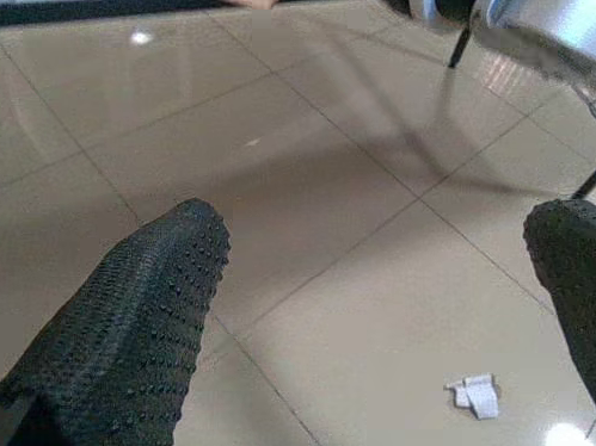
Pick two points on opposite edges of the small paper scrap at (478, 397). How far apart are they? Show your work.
True size ~ 7.1 cm
Opposite edges: (455, 401), (496, 395)
Size in the image = sqrt((496 - 455)**2 + (401 - 395)**2) = 41 px
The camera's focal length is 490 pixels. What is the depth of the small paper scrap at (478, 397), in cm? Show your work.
Distance = focal length * true size / size in the image = 490 * 7.1 / 41 = 84.9 cm
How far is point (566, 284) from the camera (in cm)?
8.9
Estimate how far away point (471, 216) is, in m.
1.028
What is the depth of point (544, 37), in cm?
18.3
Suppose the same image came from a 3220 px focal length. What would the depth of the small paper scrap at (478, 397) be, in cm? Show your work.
Distance = focal length * true size / size in the image = 3220 * 7.1 / 41 = 557.6 cm
